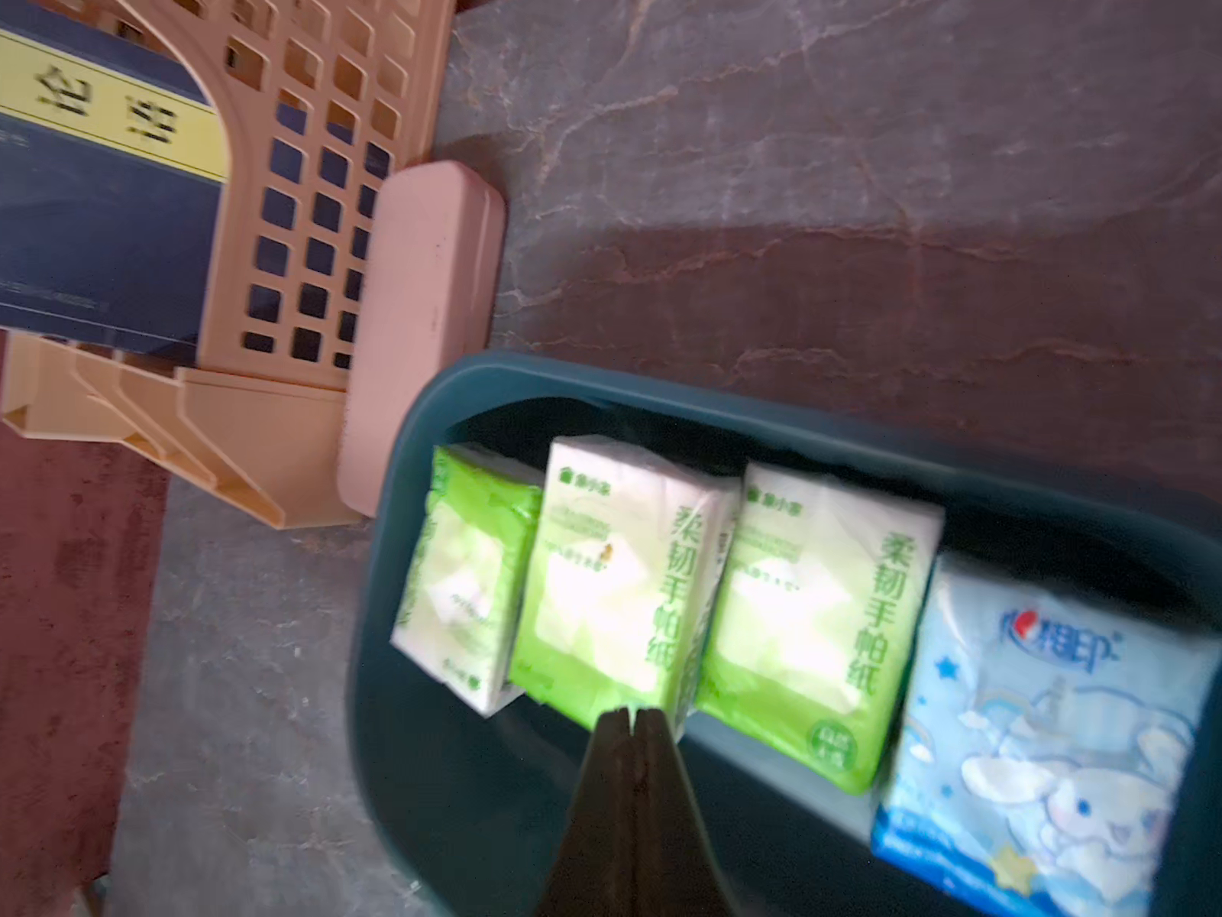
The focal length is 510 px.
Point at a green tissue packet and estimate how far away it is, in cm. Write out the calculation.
Pixel: (818, 603)
Edges: (780, 751), (847, 486)
Size in pixels = sqrt((847 - 780)^2 + (751 - 486)^2) = 273 px
Real size: about 7.1 cm
Distance = focal length * real size / size in pixels = 510 * 7.1 / 273 = 13.3 cm
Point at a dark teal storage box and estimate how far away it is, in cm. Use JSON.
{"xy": [467, 781], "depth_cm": 19.6}
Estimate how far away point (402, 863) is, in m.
0.167
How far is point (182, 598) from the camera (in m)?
0.418
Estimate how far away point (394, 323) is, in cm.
25.0
